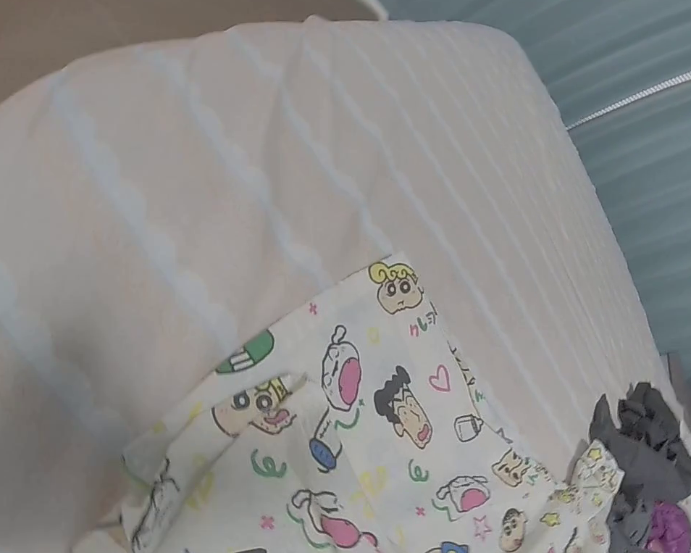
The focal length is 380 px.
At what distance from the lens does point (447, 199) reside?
404mm

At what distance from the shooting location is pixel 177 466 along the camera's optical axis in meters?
0.15

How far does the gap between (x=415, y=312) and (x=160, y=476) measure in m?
0.21

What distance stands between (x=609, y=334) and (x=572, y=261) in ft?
0.68

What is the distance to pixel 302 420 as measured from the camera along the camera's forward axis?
18.9 cm

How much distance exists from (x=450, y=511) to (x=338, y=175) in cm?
27.1

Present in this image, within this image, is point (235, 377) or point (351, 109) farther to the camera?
point (351, 109)

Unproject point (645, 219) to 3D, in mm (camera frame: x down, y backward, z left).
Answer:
(-288, -1179, -1122)

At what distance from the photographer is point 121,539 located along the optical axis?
114mm

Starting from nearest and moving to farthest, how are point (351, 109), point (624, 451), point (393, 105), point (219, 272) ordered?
point (219, 272)
point (351, 109)
point (393, 105)
point (624, 451)

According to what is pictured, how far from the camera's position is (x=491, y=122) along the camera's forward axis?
58.1 cm

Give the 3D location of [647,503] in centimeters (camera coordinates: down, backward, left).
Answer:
(36.8, -42.1, -50.3)

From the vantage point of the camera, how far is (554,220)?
0.63m

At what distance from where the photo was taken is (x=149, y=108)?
22.9cm

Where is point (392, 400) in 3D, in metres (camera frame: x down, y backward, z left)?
(0.087, -0.255, -0.031)

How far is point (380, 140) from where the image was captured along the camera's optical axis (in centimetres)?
36.3

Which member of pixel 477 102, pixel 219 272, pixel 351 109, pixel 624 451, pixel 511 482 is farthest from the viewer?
pixel 477 102

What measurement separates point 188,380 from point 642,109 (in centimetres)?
149.3

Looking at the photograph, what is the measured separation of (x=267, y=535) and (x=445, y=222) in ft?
1.07

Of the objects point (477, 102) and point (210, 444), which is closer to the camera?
point (210, 444)

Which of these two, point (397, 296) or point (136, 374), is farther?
point (397, 296)

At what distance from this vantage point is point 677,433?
501 millimetres

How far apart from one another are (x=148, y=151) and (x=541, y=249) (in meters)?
0.52
